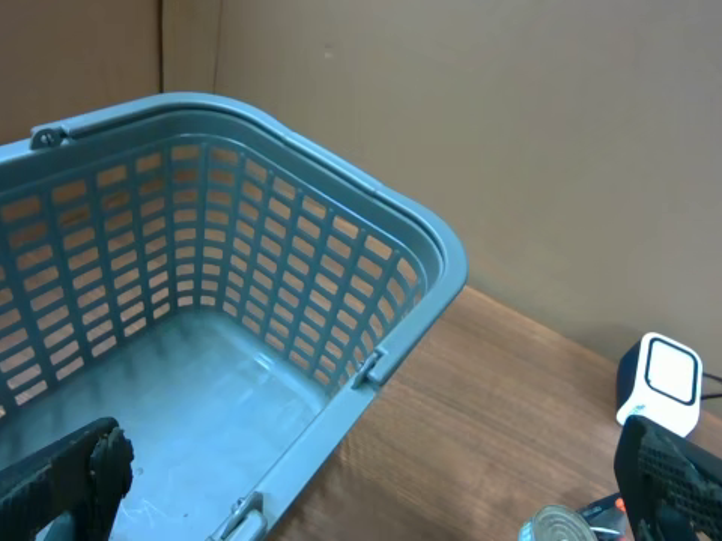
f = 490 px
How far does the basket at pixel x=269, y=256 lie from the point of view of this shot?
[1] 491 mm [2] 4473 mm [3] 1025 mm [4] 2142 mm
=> [1]
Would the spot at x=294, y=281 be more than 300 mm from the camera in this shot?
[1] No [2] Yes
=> [2]
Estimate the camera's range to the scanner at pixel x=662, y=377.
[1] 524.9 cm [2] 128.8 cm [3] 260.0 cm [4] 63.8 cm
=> [4]
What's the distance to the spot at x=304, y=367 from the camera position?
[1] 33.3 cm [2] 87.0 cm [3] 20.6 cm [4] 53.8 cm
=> [4]
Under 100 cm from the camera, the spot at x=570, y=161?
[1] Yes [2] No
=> [1]
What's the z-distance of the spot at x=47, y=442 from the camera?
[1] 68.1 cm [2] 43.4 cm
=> [2]
